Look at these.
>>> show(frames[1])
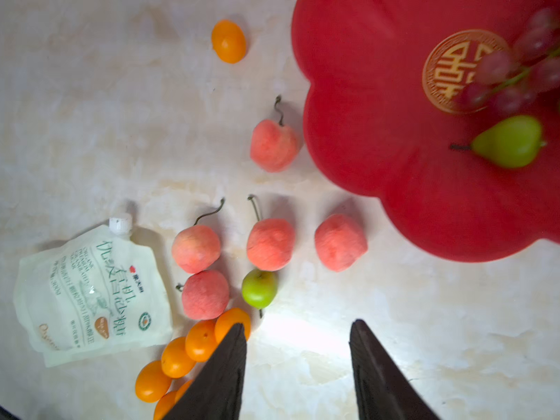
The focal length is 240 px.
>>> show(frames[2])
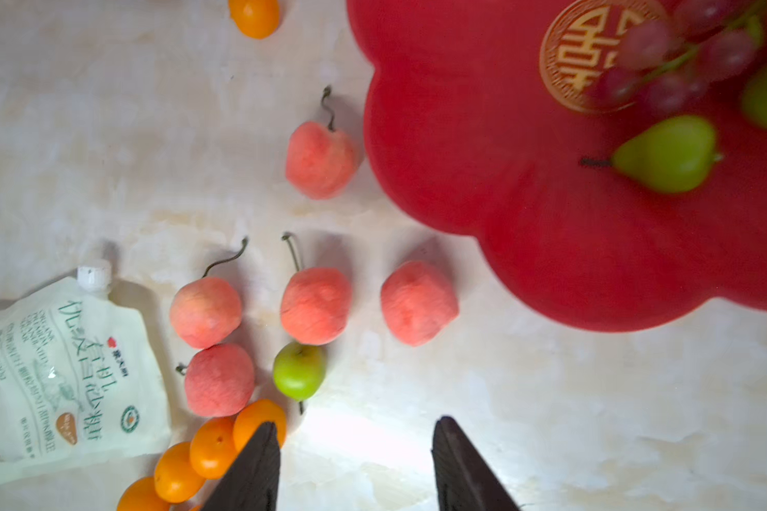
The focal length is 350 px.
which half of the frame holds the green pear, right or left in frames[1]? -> Right.
